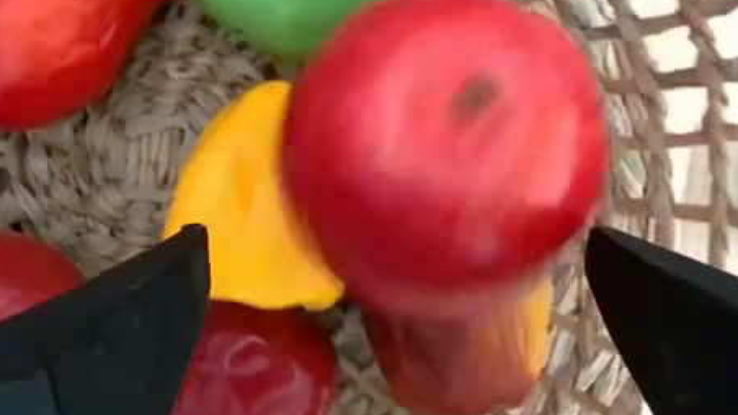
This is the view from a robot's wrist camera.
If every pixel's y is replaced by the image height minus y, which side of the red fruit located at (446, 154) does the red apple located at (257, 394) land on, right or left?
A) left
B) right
A) left
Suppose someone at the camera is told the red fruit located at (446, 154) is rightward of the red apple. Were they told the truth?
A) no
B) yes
B) yes
